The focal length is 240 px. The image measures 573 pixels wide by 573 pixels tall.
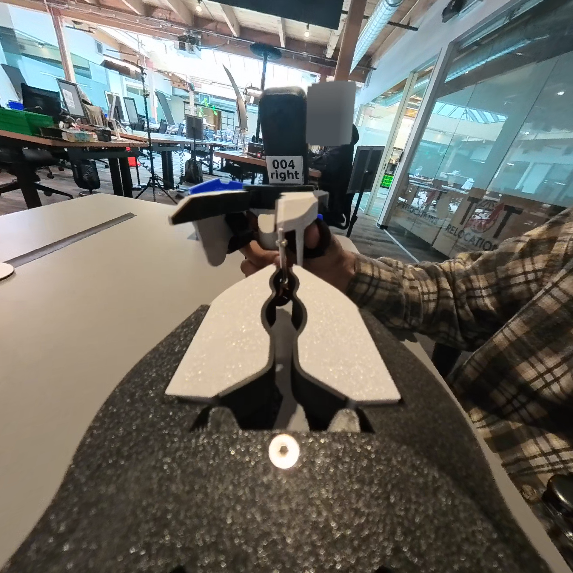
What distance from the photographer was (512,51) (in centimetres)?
216.1

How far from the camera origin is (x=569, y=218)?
0.290 meters

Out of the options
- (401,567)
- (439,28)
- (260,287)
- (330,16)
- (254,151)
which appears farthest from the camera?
(439,28)

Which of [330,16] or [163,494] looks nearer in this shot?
[163,494]

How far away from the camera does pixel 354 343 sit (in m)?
0.080

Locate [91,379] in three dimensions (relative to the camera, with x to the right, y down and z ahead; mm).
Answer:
(-176, 83, 216)

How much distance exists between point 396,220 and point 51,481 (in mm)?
4327

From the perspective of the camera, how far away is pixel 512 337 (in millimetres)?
296

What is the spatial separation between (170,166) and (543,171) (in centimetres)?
437.1

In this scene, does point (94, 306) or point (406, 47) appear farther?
point (406, 47)

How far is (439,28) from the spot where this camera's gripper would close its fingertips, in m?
5.067

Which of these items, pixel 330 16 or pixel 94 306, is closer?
pixel 94 306

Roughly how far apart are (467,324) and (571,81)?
259.6 cm

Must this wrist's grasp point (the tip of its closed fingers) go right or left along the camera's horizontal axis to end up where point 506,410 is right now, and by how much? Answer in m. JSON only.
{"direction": "right", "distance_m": 0.276}

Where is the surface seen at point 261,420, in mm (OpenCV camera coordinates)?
(-22, 117, 210)

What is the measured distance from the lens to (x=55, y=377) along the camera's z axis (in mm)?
212

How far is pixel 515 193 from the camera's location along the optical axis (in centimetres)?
196.7

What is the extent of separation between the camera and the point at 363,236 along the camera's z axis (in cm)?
354.6

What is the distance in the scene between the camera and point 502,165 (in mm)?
2113

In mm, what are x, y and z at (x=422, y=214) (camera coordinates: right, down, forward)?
(1818, -966, 3207)

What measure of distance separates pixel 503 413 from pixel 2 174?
5.095 metres

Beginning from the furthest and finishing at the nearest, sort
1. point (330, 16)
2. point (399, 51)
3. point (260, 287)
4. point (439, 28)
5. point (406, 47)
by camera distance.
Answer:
point (399, 51) → point (406, 47) → point (439, 28) → point (330, 16) → point (260, 287)

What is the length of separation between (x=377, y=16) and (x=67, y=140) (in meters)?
3.970

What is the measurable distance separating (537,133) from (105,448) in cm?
292.0

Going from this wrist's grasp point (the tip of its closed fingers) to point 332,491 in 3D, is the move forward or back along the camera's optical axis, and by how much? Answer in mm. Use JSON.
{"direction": "back", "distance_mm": 100}

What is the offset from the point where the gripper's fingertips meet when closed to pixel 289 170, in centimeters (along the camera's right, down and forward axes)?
(0.3, -11.2, 10.8)

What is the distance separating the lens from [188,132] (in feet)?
11.632
